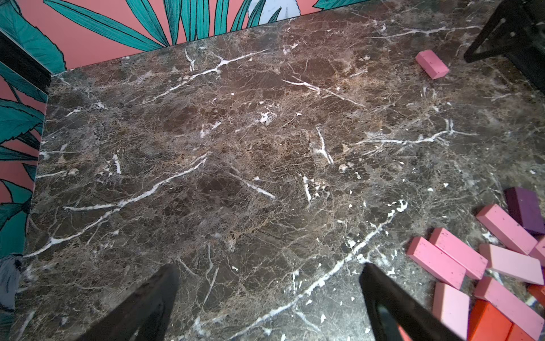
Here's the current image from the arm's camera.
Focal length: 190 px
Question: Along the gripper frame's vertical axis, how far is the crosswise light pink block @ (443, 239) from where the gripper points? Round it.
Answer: down by 12 cm

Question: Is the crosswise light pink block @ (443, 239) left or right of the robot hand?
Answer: right

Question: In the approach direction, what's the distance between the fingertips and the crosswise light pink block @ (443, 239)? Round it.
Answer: 13 cm

